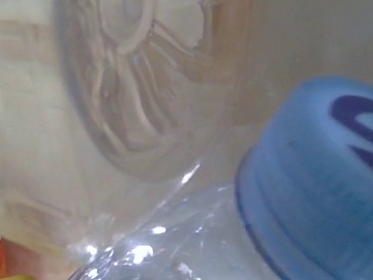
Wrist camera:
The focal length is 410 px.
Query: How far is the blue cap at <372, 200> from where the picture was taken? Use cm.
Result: 6.5 centimetres.
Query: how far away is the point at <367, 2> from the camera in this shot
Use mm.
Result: 71 millimetres.
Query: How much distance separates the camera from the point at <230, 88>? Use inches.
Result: 3.6 inches.
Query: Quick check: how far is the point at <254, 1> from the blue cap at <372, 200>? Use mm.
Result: 43 millimetres.
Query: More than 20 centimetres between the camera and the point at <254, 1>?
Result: No.
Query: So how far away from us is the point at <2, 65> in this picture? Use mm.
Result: 123 millimetres.
